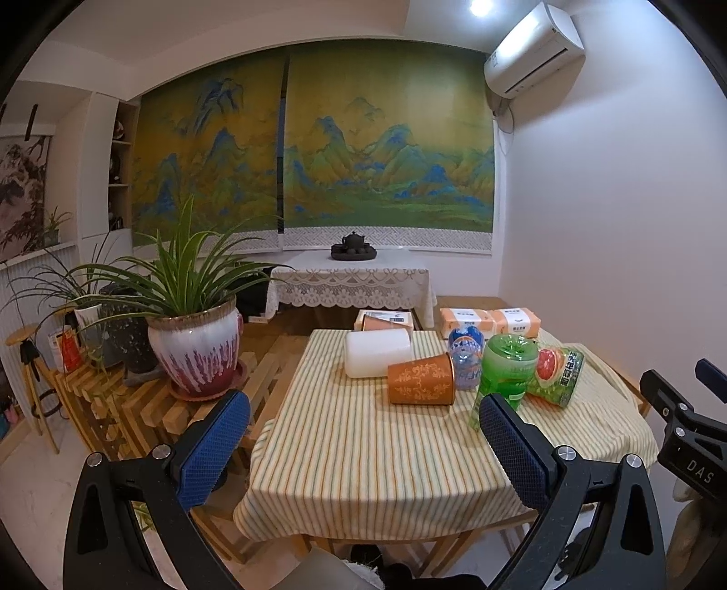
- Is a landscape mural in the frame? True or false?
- true
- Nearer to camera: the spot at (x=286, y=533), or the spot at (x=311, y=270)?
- the spot at (x=286, y=533)
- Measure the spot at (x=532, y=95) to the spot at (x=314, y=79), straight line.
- approximately 146.0 cm
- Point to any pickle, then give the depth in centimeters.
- pickle not visible
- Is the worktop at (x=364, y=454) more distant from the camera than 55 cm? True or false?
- false
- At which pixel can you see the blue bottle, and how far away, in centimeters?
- (x=466, y=359), 39.2 cm
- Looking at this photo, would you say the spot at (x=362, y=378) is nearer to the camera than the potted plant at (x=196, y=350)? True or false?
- false
